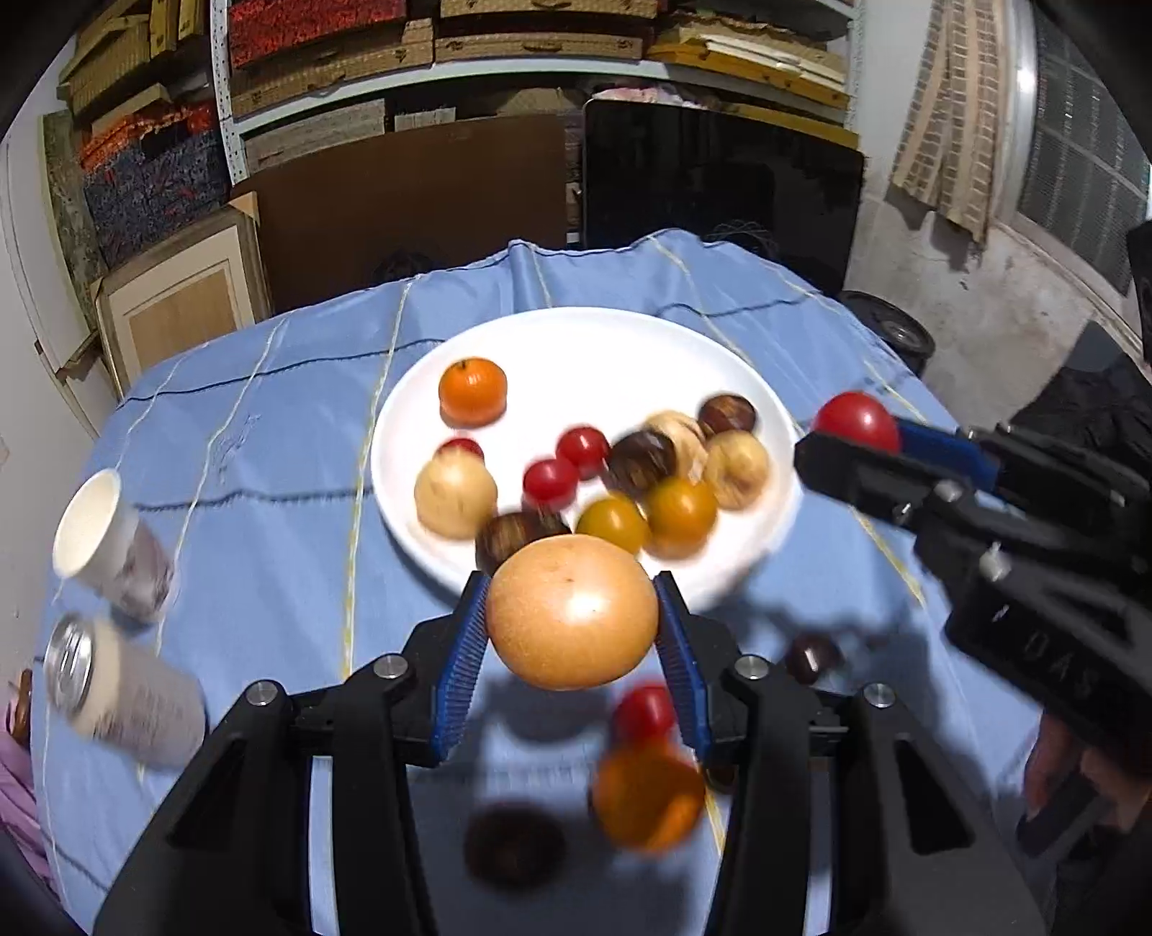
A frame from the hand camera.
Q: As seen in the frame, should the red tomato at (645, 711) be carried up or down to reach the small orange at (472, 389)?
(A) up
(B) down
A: (A) up
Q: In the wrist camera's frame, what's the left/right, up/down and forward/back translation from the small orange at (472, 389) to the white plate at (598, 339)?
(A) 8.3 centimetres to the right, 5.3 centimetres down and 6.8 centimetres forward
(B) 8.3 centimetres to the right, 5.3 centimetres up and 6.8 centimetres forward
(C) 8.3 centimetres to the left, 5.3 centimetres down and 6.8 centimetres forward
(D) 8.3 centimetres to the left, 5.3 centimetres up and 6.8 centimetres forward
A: (B) 8.3 centimetres to the right, 5.3 centimetres up and 6.8 centimetres forward
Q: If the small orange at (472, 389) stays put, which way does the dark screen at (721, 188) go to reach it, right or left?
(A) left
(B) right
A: (A) left
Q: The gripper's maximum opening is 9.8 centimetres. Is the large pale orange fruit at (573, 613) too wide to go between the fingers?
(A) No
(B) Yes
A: (A) No
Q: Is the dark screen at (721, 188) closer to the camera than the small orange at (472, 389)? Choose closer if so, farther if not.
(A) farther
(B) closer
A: (A) farther
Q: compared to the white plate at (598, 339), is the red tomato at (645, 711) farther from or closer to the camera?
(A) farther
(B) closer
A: (B) closer
